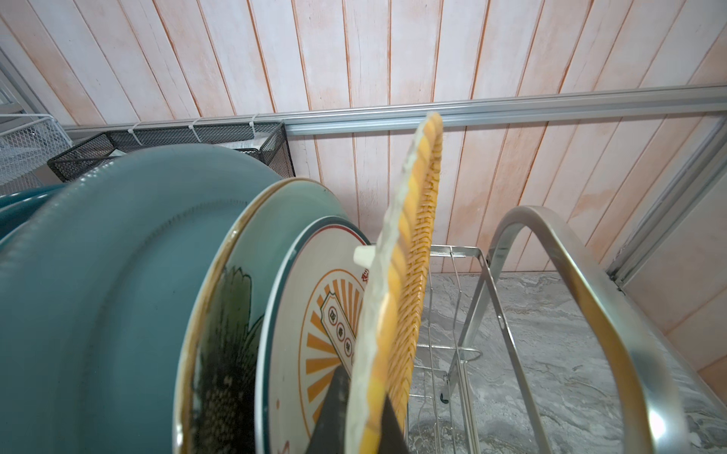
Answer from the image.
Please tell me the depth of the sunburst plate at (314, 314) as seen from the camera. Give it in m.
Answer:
0.14 meters
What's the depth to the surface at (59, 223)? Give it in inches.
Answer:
3 inches
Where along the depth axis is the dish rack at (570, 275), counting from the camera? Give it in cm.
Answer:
13 centimeters
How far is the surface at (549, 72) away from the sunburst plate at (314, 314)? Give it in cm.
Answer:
52 centimeters
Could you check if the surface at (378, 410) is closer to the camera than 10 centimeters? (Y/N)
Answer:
Y
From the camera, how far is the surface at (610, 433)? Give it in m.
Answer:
0.40 meters
